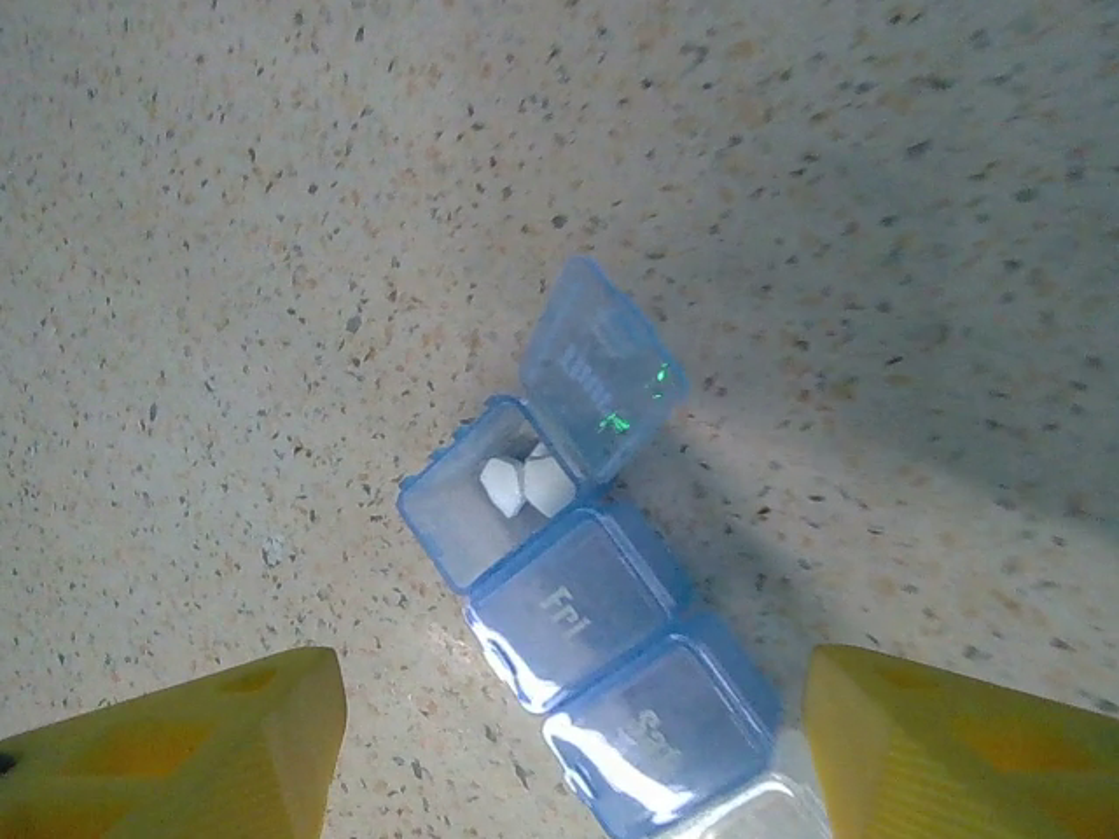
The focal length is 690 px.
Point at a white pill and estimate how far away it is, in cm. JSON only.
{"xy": [502, 476], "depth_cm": 15.4}
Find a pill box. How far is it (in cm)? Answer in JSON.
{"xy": [581, 598], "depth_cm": 13.1}
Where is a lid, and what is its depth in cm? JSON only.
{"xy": [612, 418], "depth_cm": 11.9}
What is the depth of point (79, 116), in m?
0.222
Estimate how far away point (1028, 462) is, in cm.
11.9
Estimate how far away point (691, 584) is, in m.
0.142
